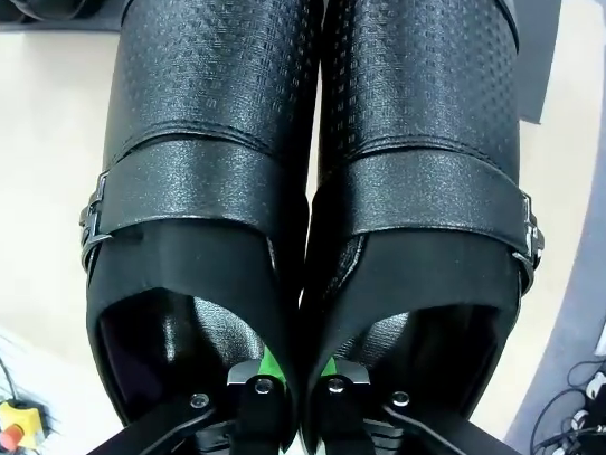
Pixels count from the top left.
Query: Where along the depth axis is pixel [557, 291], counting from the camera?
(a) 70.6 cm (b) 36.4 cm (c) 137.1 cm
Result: b
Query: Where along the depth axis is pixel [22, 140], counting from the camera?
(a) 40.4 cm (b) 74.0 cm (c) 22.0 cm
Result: a
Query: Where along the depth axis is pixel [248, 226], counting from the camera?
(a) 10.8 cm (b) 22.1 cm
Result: a
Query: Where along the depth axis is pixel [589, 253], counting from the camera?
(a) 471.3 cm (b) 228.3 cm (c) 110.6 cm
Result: c
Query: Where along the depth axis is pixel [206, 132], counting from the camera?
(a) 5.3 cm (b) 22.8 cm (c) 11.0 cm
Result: c
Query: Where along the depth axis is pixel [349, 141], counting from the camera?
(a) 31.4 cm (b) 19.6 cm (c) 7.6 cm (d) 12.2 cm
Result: d
